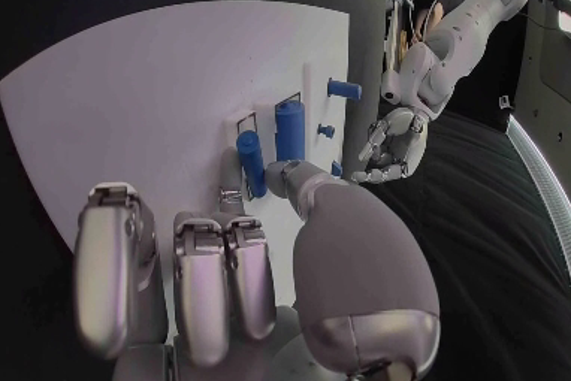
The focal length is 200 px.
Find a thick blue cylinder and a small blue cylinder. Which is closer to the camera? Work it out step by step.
Thick blue cylinder: pixel (341, 88), depth ≈ 23.8 cm
Small blue cylinder: pixel (247, 144), depth ≈ 12.7 cm
Compare the depths: 12.7 < 23.8
Closer: small blue cylinder
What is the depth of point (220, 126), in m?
0.137
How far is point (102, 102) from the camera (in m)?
0.071
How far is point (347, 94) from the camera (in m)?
0.236
